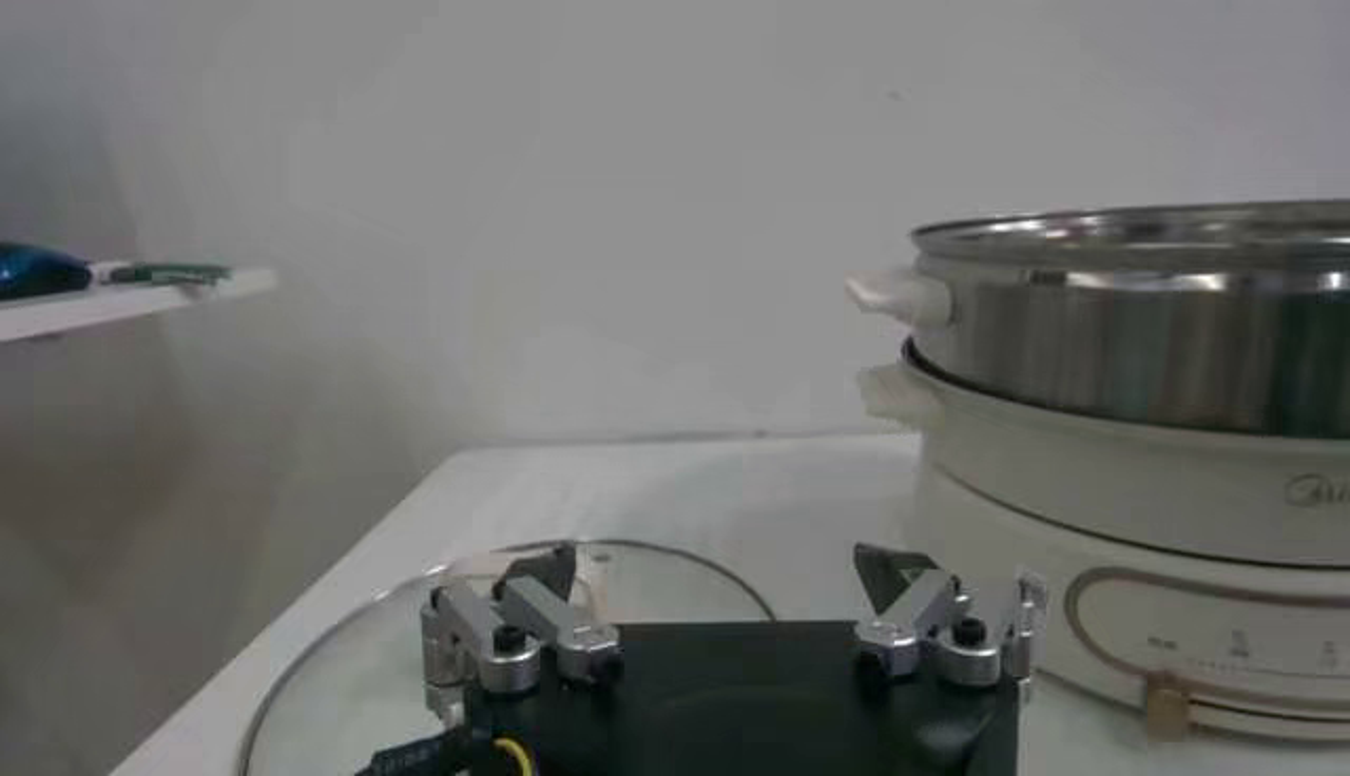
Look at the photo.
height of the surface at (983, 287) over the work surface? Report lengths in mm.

Roughly 198mm.

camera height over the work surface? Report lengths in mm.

Roughly 246mm.

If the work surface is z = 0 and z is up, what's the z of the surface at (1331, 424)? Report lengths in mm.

Roughly 152mm.

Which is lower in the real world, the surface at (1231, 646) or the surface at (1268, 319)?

The surface at (1231, 646).

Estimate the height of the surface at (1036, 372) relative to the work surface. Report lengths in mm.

Roughly 162mm.

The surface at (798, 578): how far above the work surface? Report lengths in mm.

Roughly 0mm.

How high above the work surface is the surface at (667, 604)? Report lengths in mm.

Roughly 0mm.

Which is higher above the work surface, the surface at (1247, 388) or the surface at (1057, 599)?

The surface at (1247, 388).

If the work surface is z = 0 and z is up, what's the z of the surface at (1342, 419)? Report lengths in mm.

Roughly 154mm.

